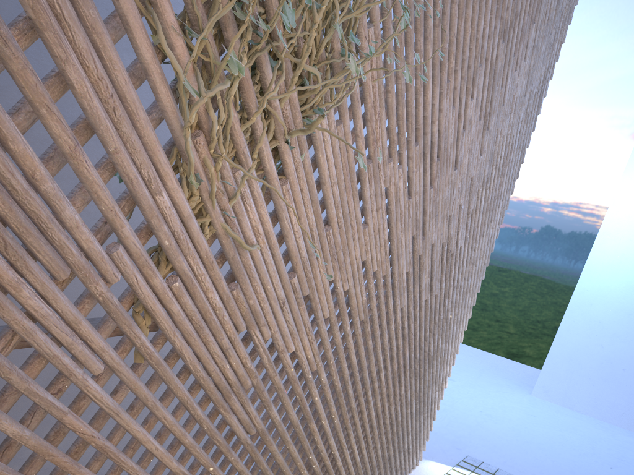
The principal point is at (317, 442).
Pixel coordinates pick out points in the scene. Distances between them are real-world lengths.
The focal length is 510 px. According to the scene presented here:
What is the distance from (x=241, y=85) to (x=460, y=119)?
1.72 m

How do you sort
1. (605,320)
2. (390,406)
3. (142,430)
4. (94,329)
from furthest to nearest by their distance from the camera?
(605,320) → (390,406) → (142,430) → (94,329)

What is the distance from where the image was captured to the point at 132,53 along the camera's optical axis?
7.49 feet

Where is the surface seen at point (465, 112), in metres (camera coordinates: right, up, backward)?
(0.72, 1.61, -2.49)

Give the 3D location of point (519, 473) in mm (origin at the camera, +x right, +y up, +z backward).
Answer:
(2159, -334, -5425)

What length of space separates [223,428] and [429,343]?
7.56ft

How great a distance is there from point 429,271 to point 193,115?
2143 millimetres

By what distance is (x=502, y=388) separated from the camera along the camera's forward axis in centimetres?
861

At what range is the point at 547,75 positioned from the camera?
363cm

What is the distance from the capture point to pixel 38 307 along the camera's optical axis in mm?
910

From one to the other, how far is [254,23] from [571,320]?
812cm

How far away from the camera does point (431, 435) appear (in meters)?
5.88

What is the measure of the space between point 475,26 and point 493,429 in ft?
16.2

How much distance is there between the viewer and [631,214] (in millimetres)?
7275

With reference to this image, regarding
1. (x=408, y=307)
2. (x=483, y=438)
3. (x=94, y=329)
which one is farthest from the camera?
(x=483, y=438)

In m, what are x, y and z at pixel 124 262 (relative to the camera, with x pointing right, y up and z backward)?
(-0.39, 0.37, -1.04)

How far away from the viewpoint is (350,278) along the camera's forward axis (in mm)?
2018

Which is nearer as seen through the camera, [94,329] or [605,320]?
[94,329]

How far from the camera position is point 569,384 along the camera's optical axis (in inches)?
325

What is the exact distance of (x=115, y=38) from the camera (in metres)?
0.91

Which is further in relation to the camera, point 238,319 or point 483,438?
point 483,438

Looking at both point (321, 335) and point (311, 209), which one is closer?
point (311, 209)

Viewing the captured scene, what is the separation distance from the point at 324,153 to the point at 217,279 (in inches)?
22.1
